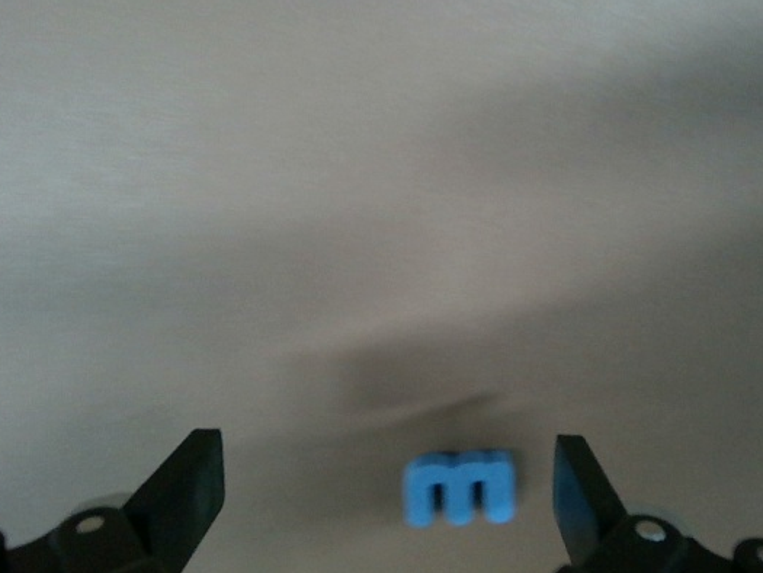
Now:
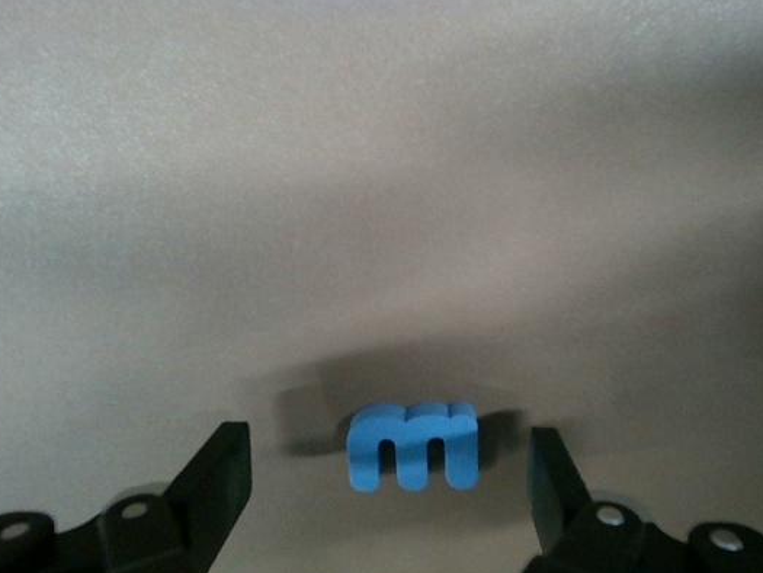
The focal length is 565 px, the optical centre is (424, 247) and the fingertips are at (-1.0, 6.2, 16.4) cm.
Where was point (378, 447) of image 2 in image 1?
[429, 490]
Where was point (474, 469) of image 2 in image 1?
[513, 503]
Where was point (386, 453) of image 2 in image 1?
[435, 495]
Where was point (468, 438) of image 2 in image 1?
[505, 478]
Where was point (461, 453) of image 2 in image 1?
[499, 490]
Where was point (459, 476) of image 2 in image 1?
[500, 510]
